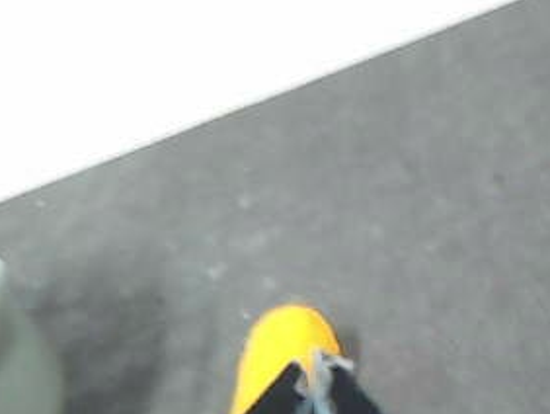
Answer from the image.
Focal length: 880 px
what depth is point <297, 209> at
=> around 58.6 centimetres
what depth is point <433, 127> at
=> around 60.4 centimetres
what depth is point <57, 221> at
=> around 74.5 centimetres
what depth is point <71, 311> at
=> around 59.9 centimetres
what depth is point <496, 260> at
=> around 45.0 centimetres
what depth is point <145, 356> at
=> around 51.3 centimetres
